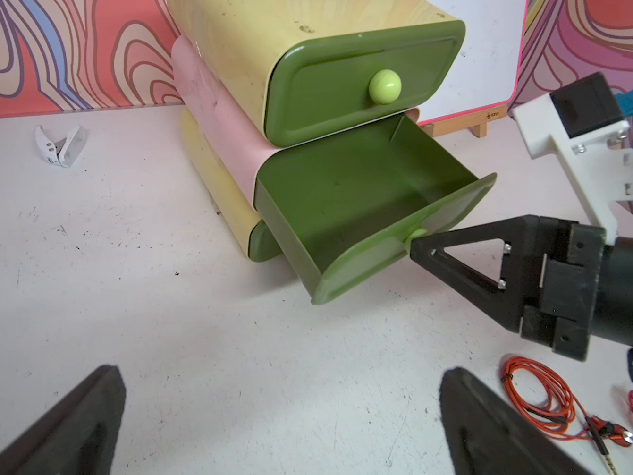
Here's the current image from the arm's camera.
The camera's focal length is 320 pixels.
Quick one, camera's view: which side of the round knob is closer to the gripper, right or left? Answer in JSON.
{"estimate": "left"}

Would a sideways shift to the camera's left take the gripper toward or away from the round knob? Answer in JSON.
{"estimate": "away from"}

